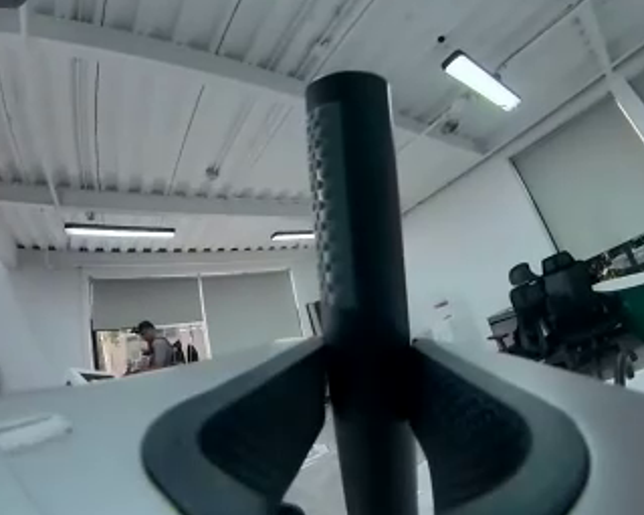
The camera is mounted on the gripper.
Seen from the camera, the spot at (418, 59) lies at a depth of 1.9 m.
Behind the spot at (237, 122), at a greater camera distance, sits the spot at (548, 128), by 0.5 m.
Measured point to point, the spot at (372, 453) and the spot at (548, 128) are 4.1 m apart.
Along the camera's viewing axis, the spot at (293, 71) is 1.9 m out.
